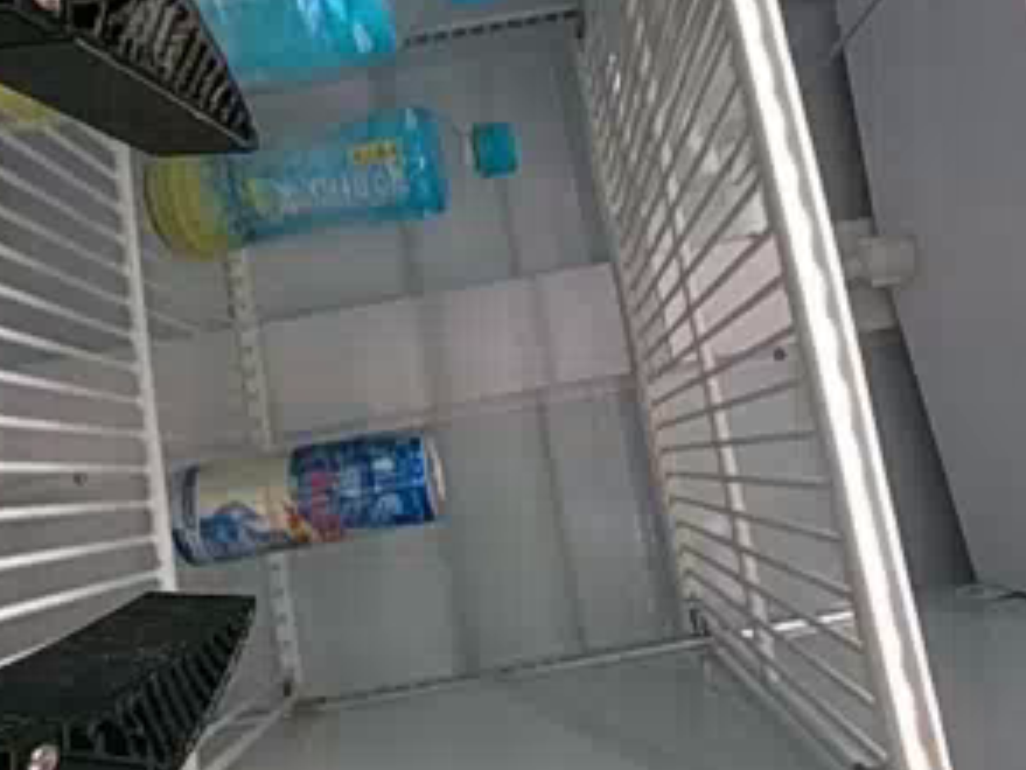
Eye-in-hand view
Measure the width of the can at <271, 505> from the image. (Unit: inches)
I'd put it at 1.9 in.

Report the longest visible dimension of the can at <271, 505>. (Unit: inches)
5.2 in or so.

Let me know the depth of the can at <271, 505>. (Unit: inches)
Roughly 14.8 in from the viewpoint.

